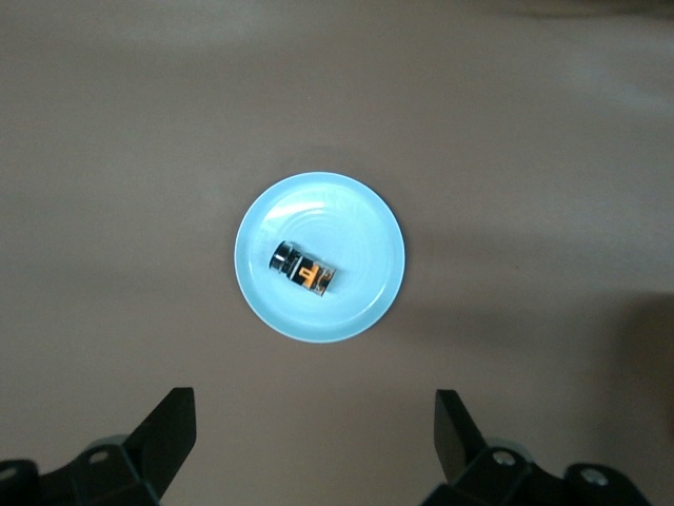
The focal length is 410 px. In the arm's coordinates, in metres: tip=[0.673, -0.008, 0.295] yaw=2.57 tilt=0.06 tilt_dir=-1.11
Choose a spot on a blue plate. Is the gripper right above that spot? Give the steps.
Blue plate: at (335, 220)
Going straight down, the gripper lands at: (344, 297)
Offset right in the picture ~ -0.007 m
Offset up in the picture ~ 0.086 m
Picture right, in the arm's axes = (cos(yaw), sin(yaw)) = (cos(2.57), sin(2.57)) = (-0.841, 0.541)
Picture up, in the arm's axes = (-sin(yaw), cos(yaw)) = (-0.541, -0.841)
Move = offset right * picture right + offset up * picture up = -0.007 * (-0.841, 0.541) + 0.086 * (-0.541, -0.841) = (-0.041, -0.076) m
Target = tip + move = (0.673, -0.008) + (-0.041, -0.076) = (0.632, -0.084) m
Distance to move = sqrt((-0.041)**2 + (-0.076)**2) = 0.086 m
Lined up (within 0.02 m)? 0.086 >= 0.02, so no
